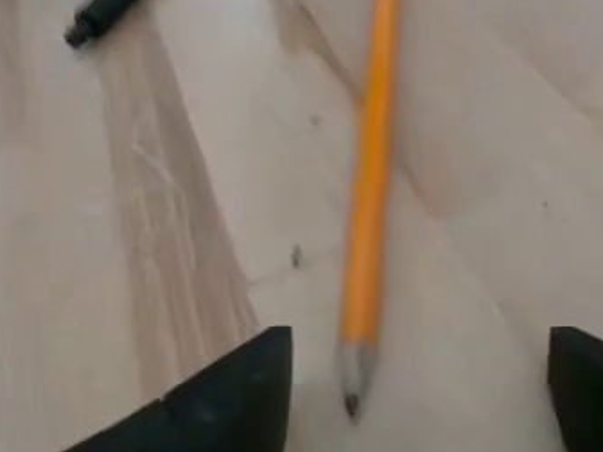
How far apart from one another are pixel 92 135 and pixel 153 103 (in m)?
0.02

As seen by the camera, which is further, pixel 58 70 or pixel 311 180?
pixel 58 70

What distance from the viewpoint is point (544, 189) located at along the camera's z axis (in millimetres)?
133

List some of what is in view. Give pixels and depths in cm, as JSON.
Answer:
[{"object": "orange pencil", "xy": [365, 158], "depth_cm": 14.6}]

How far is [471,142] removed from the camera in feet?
0.48

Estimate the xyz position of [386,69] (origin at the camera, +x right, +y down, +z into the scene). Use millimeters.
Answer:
(25, -45, 166)

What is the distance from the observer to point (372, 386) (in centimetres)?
11.3

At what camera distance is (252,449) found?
80mm

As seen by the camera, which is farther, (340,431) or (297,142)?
(297,142)

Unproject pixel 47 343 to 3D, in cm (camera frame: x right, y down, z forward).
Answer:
(-5.6, 2.7, 13.6)

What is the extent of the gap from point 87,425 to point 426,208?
0.09m

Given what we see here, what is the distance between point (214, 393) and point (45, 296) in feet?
0.28

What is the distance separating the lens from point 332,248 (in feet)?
0.44

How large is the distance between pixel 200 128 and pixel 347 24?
0.06 meters

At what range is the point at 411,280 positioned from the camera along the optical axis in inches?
4.93

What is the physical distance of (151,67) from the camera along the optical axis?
0.637 feet

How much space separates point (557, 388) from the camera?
0.316ft

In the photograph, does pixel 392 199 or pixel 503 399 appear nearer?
pixel 503 399
